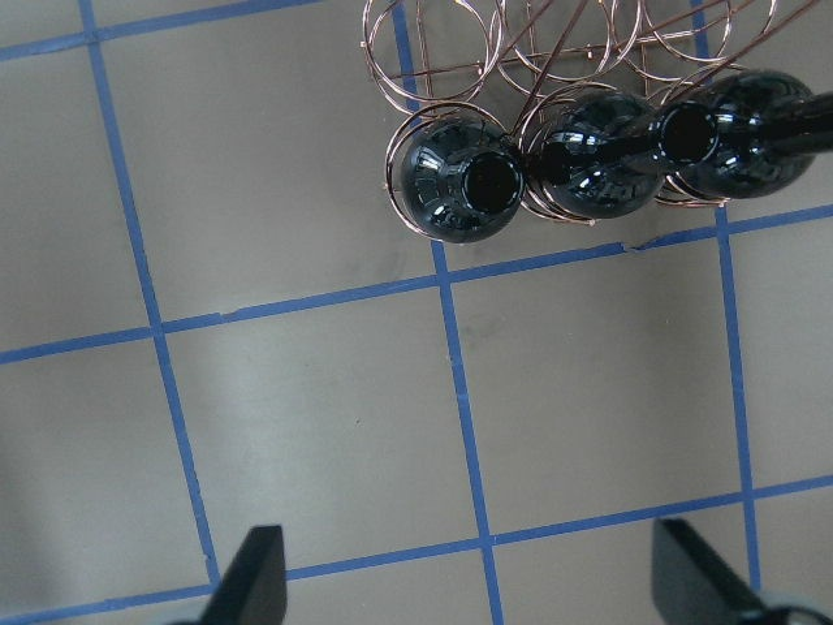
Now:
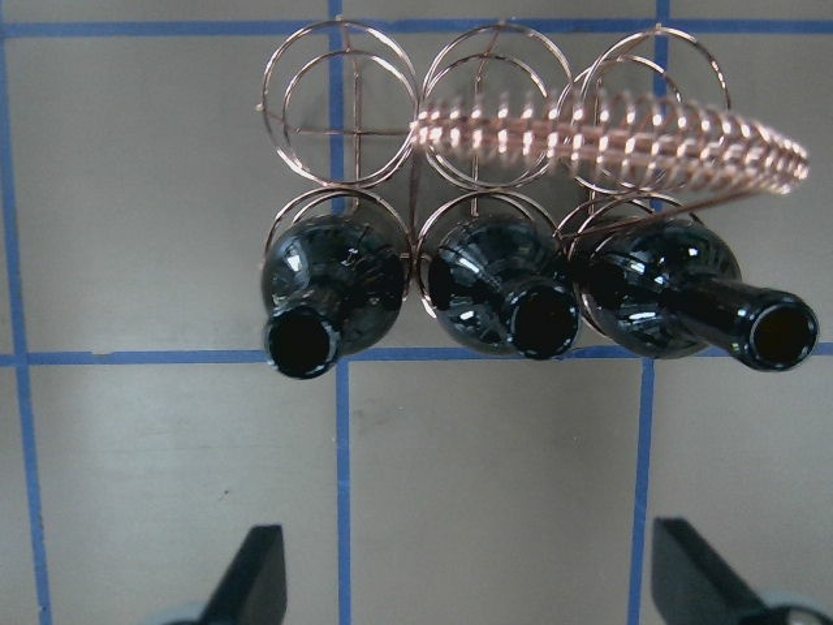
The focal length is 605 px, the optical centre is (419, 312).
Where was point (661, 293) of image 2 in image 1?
[756, 130]
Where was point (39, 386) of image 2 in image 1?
[176, 351]
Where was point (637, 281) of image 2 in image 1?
[728, 129]
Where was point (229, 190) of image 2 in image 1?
[321, 145]
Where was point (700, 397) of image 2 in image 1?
[776, 264]
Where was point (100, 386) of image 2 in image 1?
[231, 342]
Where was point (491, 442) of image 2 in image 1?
[590, 337]
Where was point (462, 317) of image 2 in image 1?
[581, 185]
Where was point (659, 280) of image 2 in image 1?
[751, 121]
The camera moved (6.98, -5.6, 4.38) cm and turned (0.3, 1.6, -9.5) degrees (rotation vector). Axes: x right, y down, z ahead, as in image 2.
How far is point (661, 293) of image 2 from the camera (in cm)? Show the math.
Same point in image 1: (756, 130)
Lens distortion: small
With the camera's turn undone = (756, 130) rotated by (-0.3, -1.6, 9.5) degrees = (758, 192)
Parallax in y = 192 - 293 = -101 px
Pixels from centre = 192 - 312 = -120 px
Depth = (focal length * move down - pixels from centre * move ahead) / parallax = (605 * (-5.6) - (-120) * 4.38) / (-101) = (-3388 - (-525.6)) / (-101) = -2862.4 / (-101) = 28.3 cm
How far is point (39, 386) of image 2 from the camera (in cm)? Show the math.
Same point in image 1: (176, 351)
Lens distortion: small
With the camera's turn undone = (176, 351) rotated by (-0.3, -1.6, 9.5) degrees = (153, 312)
Parallax in x = 153 - 39 = 114 px
Pixels from centre = 153 - 419 = -266 px
Depth = (focal length * move right - pixels from centre * move ahead) / parallax = (605 * 6.98 - (-266) * 4.38) / 114 = (4222.9 - (-1165.08)) / 114 = 5387.98 / 114 = 47.3 cm
